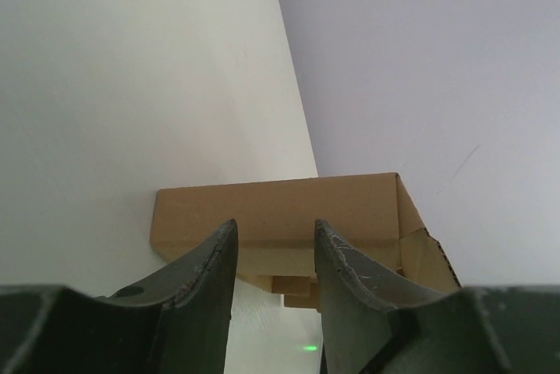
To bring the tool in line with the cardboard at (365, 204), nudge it right.
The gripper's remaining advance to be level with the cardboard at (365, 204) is 17 millimetres.
